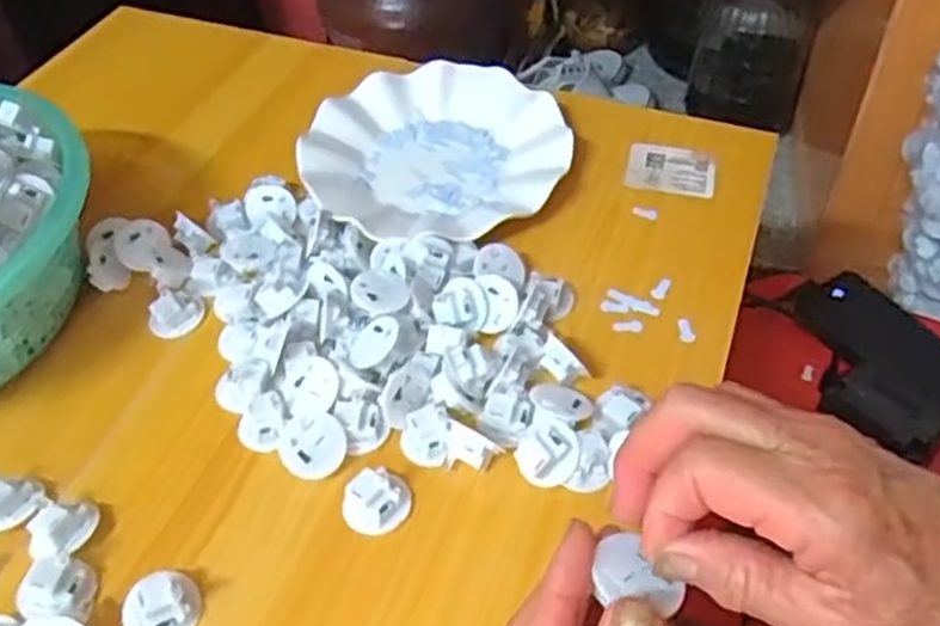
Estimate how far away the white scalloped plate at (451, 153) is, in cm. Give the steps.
Opposite edges: (296, 146), (573, 156)
Real size ≈ 19.7 cm
Size in pixels = √((573 - 296)² + (156 - 146)²) = 277 px
Focal length ≈ 850 px
Depth = focal length · real size / size in pixels = 850 · 19.7 / 277 = 60.5 cm
